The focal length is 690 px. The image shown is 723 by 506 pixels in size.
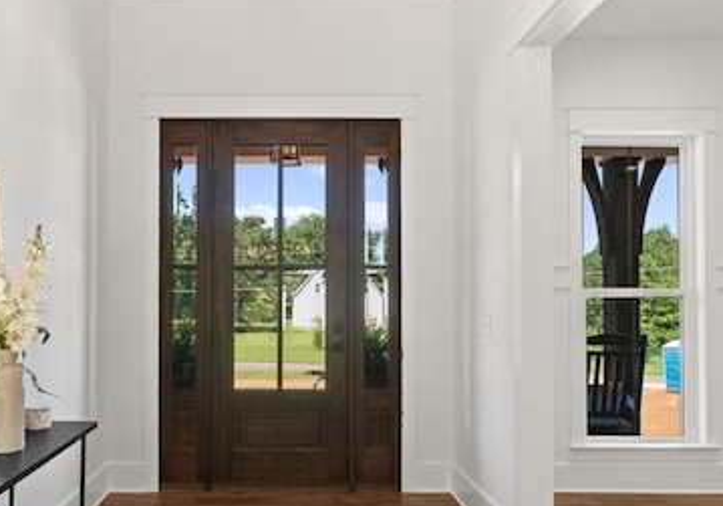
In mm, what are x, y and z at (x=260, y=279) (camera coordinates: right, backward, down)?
(-655, -4361, 172)

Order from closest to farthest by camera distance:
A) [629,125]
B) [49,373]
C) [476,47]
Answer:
1. [49,373]
2. [476,47]
3. [629,125]

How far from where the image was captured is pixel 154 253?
4.24m

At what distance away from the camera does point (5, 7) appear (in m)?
2.66

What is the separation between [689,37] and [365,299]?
265 cm

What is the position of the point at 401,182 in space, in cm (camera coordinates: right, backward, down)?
(24, -446, -44)

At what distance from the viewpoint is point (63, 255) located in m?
3.38

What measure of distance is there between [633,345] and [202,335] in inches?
111

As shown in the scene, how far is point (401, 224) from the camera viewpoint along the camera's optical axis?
443 cm

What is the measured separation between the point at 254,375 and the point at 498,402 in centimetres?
160

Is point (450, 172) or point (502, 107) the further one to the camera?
point (450, 172)

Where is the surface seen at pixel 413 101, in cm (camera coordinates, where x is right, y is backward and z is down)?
(31, -448, -94)

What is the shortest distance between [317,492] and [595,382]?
1959mm

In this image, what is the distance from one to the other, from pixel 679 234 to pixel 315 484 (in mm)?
2906

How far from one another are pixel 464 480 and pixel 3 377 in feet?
9.04

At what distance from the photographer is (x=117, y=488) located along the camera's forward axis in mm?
4072

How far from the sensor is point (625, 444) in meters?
4.58

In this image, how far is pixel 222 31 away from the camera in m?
4.36

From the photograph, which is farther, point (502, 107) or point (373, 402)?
point (373, 402)

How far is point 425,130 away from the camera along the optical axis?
4485 millimetres

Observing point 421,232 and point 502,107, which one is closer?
point 502,107

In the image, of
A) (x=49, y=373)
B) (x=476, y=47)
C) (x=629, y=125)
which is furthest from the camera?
(x=629, y=125)

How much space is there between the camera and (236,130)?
439cm
